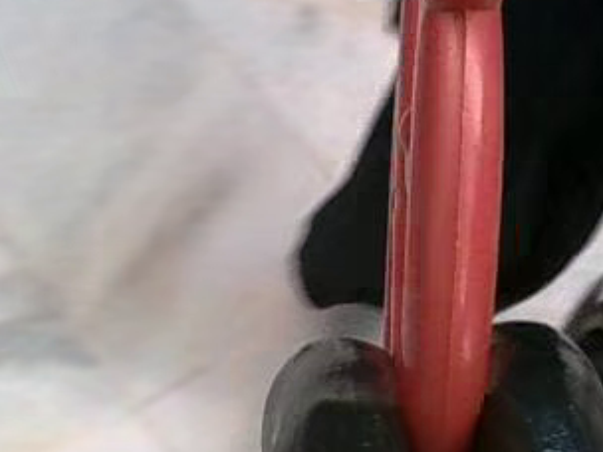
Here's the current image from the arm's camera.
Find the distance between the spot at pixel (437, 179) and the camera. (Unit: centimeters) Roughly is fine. 8 cm.
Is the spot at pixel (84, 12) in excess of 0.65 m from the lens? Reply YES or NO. YES.
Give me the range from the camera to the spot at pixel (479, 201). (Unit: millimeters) 80 mm.
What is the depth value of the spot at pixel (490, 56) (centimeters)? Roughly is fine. 8 cm.
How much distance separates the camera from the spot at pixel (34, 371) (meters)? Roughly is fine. 0.75 m.
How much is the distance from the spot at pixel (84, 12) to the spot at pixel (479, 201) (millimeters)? 923 mm.
